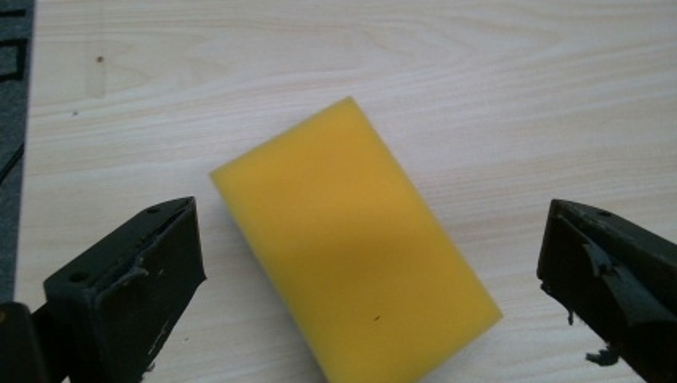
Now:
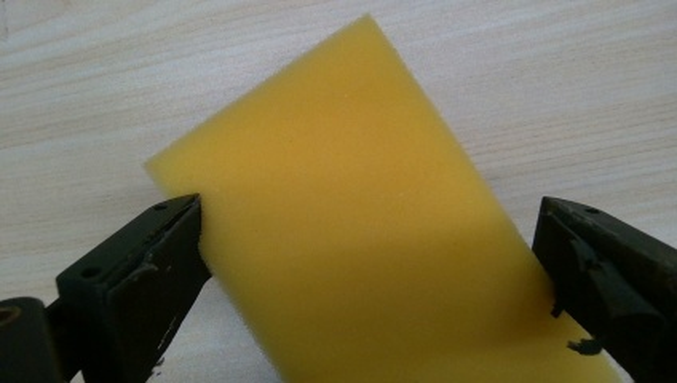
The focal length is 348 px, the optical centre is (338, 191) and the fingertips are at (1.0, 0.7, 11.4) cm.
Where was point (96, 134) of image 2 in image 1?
[157, 163]
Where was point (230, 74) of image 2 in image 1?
[256, 128]
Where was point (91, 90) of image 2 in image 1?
[158, 133]
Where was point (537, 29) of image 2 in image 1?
[456, 112]
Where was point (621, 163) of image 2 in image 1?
[514, 198]
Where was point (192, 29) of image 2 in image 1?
[232, 99]
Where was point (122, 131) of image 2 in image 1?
[177, 162]
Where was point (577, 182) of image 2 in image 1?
[486, 209]
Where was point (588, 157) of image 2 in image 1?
[493, 193]
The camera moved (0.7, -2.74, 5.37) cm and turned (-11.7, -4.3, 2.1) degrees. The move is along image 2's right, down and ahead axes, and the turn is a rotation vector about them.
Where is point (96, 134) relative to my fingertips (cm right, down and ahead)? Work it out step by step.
In image 1: (157, 163)
Lens distortion: small
With the camera's turn undone = (157, 163) rotated by (11.7, 4.3, -2.1) degrees = (181, 98)
Disparity in x = 181 - 96 = 85 px
Pixels from centre = 181 - 338 = -157 px
Depth = (focal length * move right - pixels from centre * move ahead) / disparity = (348 * 0.7 - (-157) * 5.37) / 85 = (243.6 - (-843.09)) / 85 = 1086.69 / 85 = 12.8 cm
Right of the camera = (x - centre x) * depth / focal length = (96 - 338) * 12.8 / 348 = -8.9 cm
Down from the camera = (y - centre y) * depth / focal length = (134 - 191) * 12.8 / 348 = -2.1 cm
Offset = (right, down, depth) - fingertips = (-8.9, -2.1, 12.8) - (1.0, 0.7, 11.4) = (-9.9, -2.8, 1.4) cm
Between the fingers? no
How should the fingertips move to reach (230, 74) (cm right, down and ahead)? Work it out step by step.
In image 1: (256, 128)
Lens distortion: small
With the camera's turn undone = (256, 128) rotated by (11.7, 4.3, -2.1) degrees = (276, 55)
Disparity in x = 276 - 230 = 46 px
Pixels from centre = 276 - 338 = -62 px
Depth = (focal length * move right - pixels from centre * move ahead) / disparity = (348 * 0.7 - (-62) * 5.37) / 46 = (243.6 - (-332.94)) / 46 = 576.54 / 46 = 12.5 cm
Right of the camera = (x - centre x) * depth / focal length = (230 - 338) * 12.5 / 348 = -3.9 cm
Down from the camera = (y - centre y) * depth / focal length = (74 - 191) * 12.5 / 348 = -4.2 cm
Offset = (right, down, depth) - fingertips = (-3.9, -4.2, 12.5) - (1.0, 0.7, 11.4) = (-4.9, -4.9, 1.1) cm
Between the fingers? no
